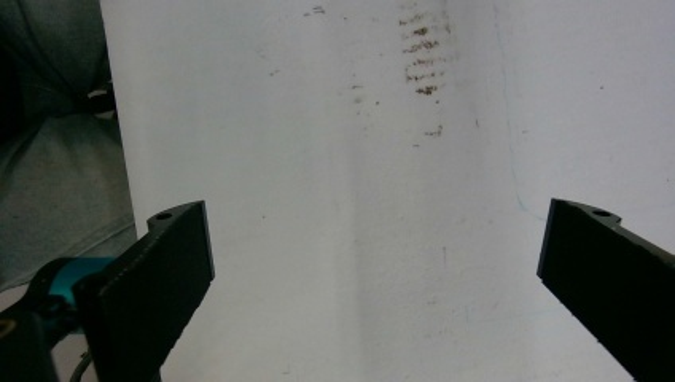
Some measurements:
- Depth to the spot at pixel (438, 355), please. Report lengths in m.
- About 0.282 meters
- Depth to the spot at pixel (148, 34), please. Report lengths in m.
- About 0.263 meters
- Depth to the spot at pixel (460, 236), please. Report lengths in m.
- About 0.277 meters
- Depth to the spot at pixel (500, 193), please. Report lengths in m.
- About 0.276 meters
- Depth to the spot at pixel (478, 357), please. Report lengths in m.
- About 0.282 meters
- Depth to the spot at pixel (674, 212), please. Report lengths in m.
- About 0.281 meters
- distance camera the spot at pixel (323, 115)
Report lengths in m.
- About 0.270 meters
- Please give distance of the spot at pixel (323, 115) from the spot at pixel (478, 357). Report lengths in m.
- About 0.233 meters
